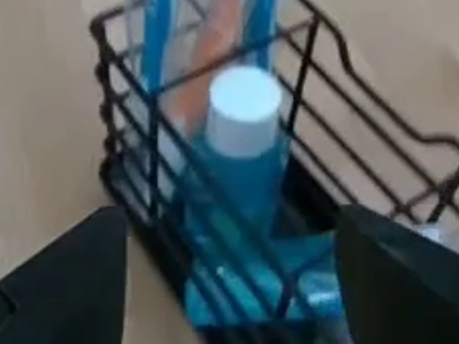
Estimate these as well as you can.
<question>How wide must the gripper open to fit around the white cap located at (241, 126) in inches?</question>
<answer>0.8</answer>
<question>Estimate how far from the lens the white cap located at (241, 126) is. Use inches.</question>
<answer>7.8</answer>
